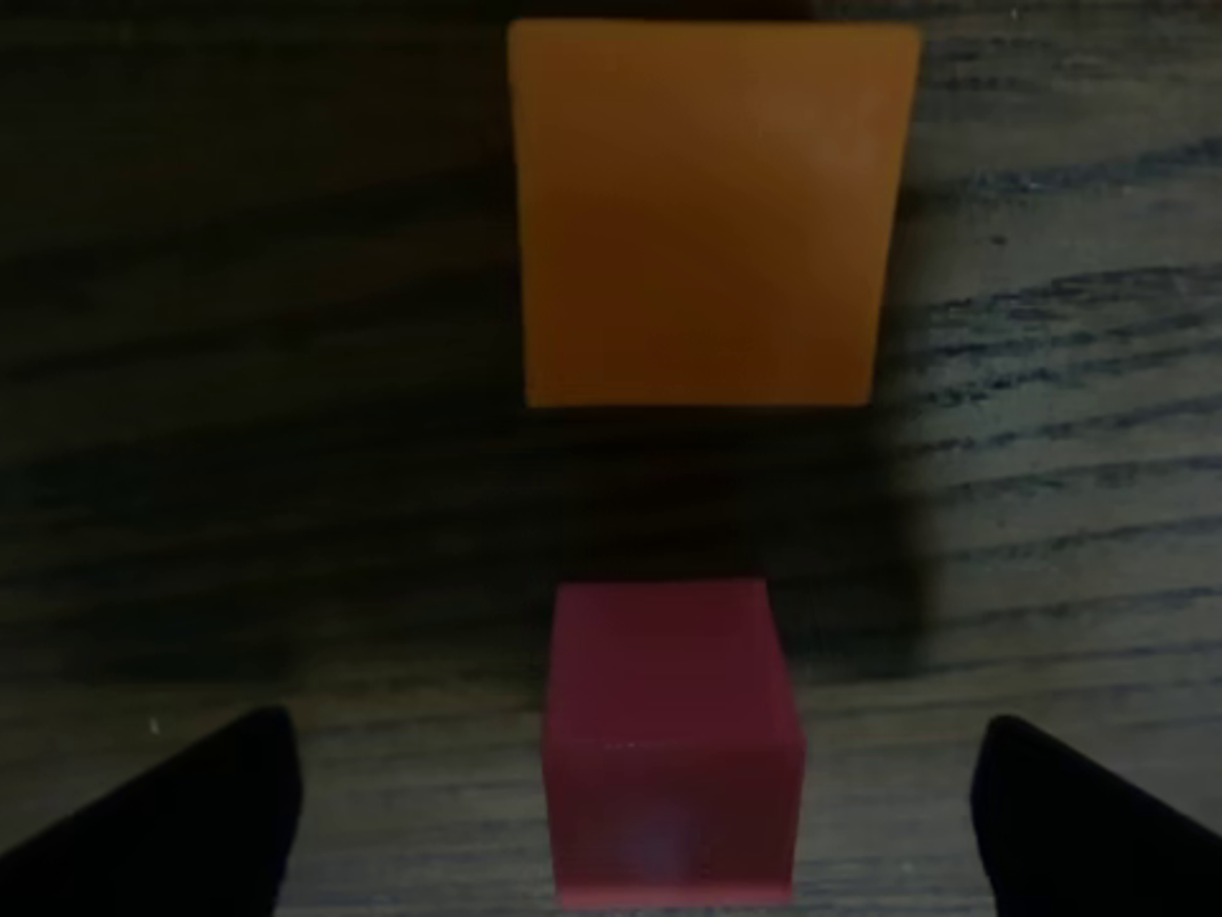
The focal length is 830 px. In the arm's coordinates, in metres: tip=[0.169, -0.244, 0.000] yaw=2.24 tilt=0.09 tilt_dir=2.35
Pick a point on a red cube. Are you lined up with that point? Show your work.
Red cube: at (670, 739)
Where the gripper would land: (628, 765)
Error right in the image ≈ 0.004 m
Error up in the image ≈ 0.017 m
Image right, in the arm's axes = (cos(yaw), sin(yaw)) = (cos(2.24), sin(2.24)) = (-0.620, 0.784)
Image up, in the arm's axes = (-sin(yaw), cos(yaw)) = (-0.784, -0.620)
Move = error right · image right + error up · image up = 0.004 · (-0.620, 0.784) + 0.017 · (-0.784, -0.620) = (-0.016, -0.007) m
Goal = tip + move = (0.169, -0.244) + (-0.016, -0.007) = (0.153, -0.251) m
Distance to move = √((-0.016)² + (-0.007)²) = 0.017 m
Lined up (within 0.02 m)? 0.017 < 0.02, so yes
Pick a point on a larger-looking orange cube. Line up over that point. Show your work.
Larger-looking orange cube: at (706, 210)
Where the gripper would land: (628, 765)
Error right in the image ≈ 0.006 m
Error up in the image ≈ 0.065 m
Image right, in the arm's axes = (cos(yaw), sin(yaw)) = (cos(2.24), sin(2.24)) = (-0.620, 0.784)
Image up, in the arm's axes = (-sin(yaw), cos(yaw)) = (-0.784, -0.620)
Move = error right · image right + error up · image up = 0.006 · (-0.620, 0.784) + 0.065 · (-0.784, -0.620) = (-0.055, -0.036) m
Goal = tip + move = (0.169, -0.244) + (-0.055, -0.036) = (0.114, -0.280) m
Distance to move = √((-0.055)² + (-0.036)²) = 0.066 m
Lined up already (within 0.02 m)? 0.066 ≥ 0.02, so no
